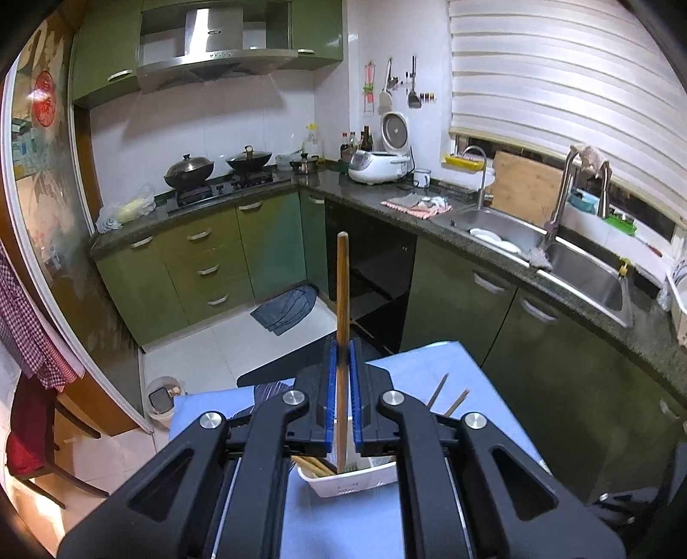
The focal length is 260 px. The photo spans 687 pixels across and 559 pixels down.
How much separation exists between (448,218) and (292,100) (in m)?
1.60

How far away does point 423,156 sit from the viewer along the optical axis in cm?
134.8

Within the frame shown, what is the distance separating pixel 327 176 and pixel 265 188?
0.40m

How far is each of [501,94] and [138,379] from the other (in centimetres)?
246.4

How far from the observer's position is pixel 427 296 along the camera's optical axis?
984 mm

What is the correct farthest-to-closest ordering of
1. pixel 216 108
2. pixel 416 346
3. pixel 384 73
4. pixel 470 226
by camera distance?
pixel 216 108 → pixel 384 73 → pixel 416 346 → pixel 470 226

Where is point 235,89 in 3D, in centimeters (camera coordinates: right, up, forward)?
(-75.0, 136.2, 140.5)

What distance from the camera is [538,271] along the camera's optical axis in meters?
0.62

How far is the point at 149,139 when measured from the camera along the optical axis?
4.011ft

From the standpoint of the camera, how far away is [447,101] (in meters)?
1.11

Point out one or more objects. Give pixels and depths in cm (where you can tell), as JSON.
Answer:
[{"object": "sink", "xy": [557, 258], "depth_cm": 69.1}, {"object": "wooden chopstick", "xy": [342, 301]}]

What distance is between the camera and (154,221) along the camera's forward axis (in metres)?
1.11

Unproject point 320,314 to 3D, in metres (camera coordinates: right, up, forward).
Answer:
(-0.135, -0.222, 1.738)

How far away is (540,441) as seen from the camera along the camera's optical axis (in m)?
0.65

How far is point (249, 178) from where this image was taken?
1499 mm

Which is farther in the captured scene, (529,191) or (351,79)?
(351,79)

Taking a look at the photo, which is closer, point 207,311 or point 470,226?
point 470,226

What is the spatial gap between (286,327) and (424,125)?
1473mm
